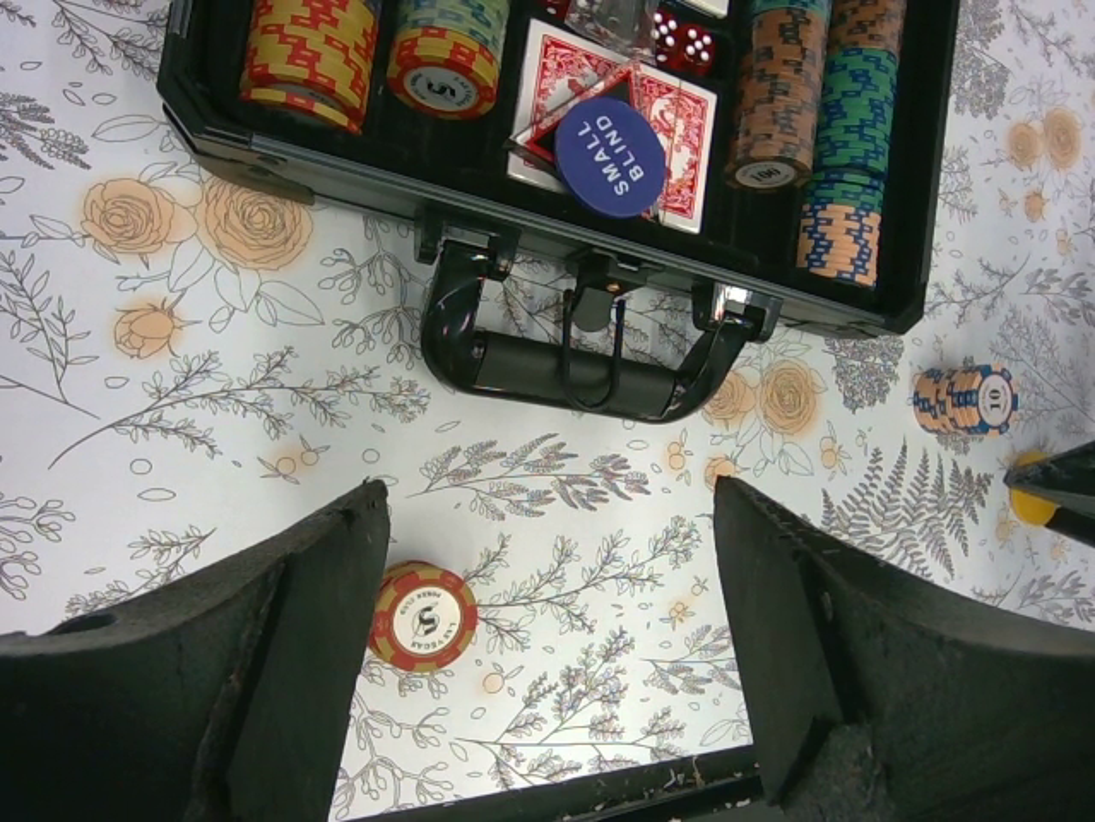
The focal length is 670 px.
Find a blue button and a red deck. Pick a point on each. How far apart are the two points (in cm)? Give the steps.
Blue button: pixel (611, 154), depth: about 25.8 cm
Red deck: pixel (565, 77), depth: about 26.7 cm
Offset in the image plane: about 3.9 cm
Depth offset = 26.7 - 25.8 = 0.9 cm
Distance = sqrt(offset in the image plane^2 + depth offset^2) = sqrt(3.9^2 + 0.9^2) = 4.0 cm
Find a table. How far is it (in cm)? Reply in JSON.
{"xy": [207, 394], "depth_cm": 24.2}
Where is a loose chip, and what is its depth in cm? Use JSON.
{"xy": [423, 619], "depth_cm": 25.5}
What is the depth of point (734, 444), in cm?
33.6
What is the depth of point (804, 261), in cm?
31.0
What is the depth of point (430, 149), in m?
0.259
